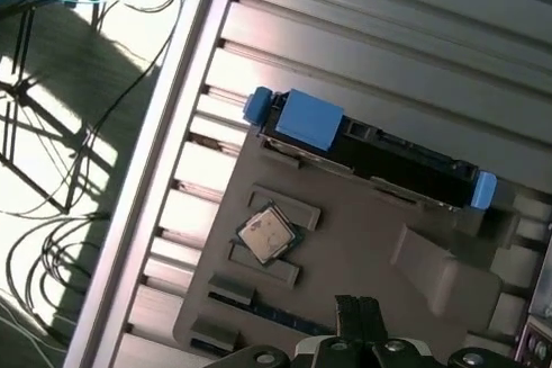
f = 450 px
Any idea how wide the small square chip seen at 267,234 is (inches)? Just about 1.4 inches.
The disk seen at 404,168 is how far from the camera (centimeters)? It's roughly 20.5 centimeters from the lens.
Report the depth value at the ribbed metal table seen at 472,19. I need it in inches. Around 14.5 inches.
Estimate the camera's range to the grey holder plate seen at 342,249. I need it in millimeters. The depth is 349 millimeters.
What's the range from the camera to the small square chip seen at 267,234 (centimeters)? Estimated at 33.7 centimeters.
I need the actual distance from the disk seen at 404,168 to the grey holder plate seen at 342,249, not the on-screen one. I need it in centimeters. Around 16.2 centimeters.
